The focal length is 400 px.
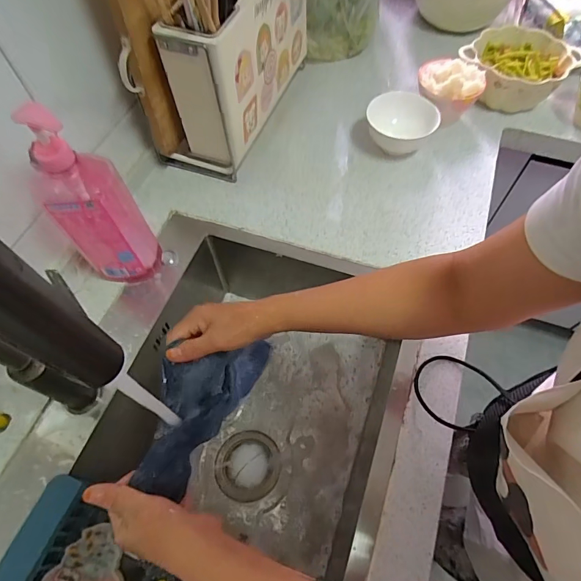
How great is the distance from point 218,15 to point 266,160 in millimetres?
273

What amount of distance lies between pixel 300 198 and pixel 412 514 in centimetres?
52.7

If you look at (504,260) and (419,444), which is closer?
(504,260)

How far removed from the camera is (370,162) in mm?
744

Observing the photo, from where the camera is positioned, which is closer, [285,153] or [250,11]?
[250,11]

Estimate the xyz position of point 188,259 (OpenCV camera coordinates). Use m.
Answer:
(-0.164, -0.048, 0.656)

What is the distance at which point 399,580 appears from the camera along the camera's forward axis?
0.414 meters

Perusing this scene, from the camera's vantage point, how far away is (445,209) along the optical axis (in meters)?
0.679

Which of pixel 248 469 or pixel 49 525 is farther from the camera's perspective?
pixel 248 469

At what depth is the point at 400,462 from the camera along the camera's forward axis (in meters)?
0.479

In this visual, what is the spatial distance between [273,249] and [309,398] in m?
0.278

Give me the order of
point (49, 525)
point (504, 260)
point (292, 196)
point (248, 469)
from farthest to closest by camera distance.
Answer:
point (292, 196) > point (248, 469) > point (49, 525) > point (504, 260)

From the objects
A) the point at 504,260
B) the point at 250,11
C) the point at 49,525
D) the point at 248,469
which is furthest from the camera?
the point at 248,469

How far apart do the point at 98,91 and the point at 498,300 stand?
0.616 m

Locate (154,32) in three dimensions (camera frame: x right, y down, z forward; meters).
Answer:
(-0.173, -0.332, 0.538)

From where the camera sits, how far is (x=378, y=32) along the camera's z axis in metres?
0.915

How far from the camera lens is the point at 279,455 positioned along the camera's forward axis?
66.8cm

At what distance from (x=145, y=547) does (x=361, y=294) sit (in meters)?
0.294

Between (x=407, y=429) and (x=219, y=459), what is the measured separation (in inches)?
13.33

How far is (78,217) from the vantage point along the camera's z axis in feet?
1.628

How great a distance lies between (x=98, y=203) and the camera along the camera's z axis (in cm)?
48.5

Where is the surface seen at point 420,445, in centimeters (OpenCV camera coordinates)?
(16.7, 19.8, 48.8)

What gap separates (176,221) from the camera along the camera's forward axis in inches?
26.60
